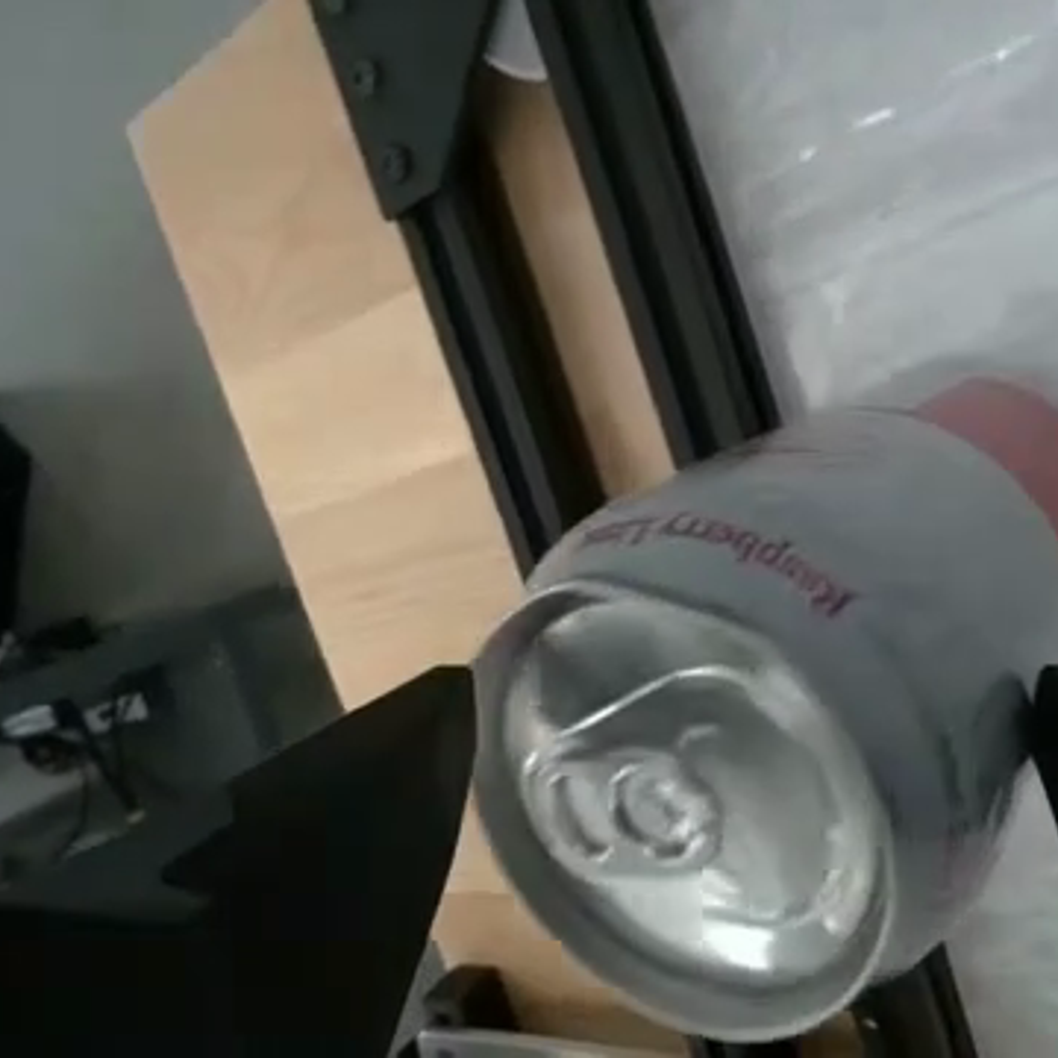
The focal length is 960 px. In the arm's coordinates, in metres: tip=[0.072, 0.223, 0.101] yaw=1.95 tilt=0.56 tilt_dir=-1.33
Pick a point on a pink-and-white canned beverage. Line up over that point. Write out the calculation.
Pink-and-white canned beverage: at (768, 650)
Where the gripper would land: (751, 704)
Error right in the picture: about 0.009 m
Error up in the picture: about 0.014 m
Picture right, in the arm's axes = (cos(yaw), sin(yaw)) = (cos(1.95), sin(1.95)) = (-0.370, 0.929)
Picture up, in the arm's axes = (-sin(yaw), cos(yaw)) = (-0.929, -0.370)
Move = error right * picture right + error up * picture up = 0.009 * (-0.370, 0.929) + 0.014 * (-0.929, -0.370) = (-0.016, 0.003) m
New position = tip + move = (0.072, 0.223) + (-0.016, 0.003) = (0.056, 0.226) m
Distance to move = sqrt((-0.016)^2 + 0.003^2) = 0.016 m
Lined up already (within 0.02 m)? 0.016 < 0.02, so yes
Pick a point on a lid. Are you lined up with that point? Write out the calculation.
Lid: at (677, 797)
Where the gripper would land: (751, 704)
Error right in the picture: about 0.000 m
Error up in the picture: about -0.002 m
Picture right, in the arm's axes = (cos(yaw), sin(yaw)) = (cos(1.95), sin(1.95)) = (-0.370, 0.929)
Picture up, in the arm's axes = (-sin(yaw), cos(yaw)) = (-0.929, -0.370)
Move = error right * picture right + error up * picture up = 0.000 * (-0.370, 0.929) + (-0.002) * (-0.929, -0.370) = (0.002, 0.001) m
New position = tip + move = (0.072, 0.223) + (0.002, 0.001) = (0.074, 0.224) m
Distance to move = sqrt(0.002^2 + 0.001^2) = 0.002 m
Lined up (within 0.02 m)? 0.002 < 0.02, so yes
